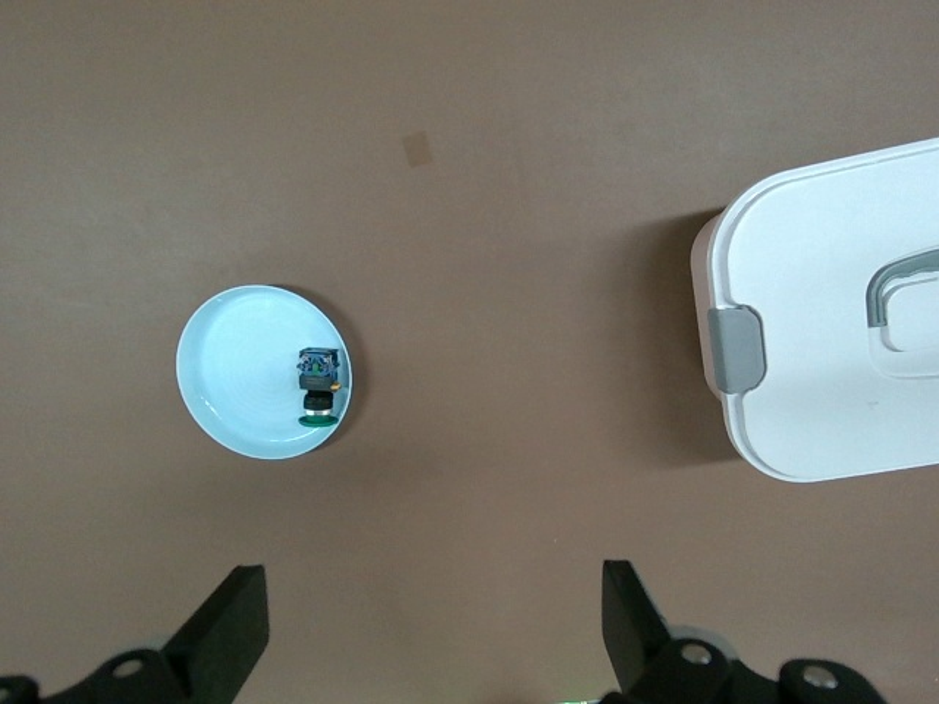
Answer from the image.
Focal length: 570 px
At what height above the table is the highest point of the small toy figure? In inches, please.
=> 1.3 inches
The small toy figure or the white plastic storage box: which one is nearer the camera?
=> the white plastic storage box
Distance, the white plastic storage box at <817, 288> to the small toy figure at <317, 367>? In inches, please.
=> 17.3 inches
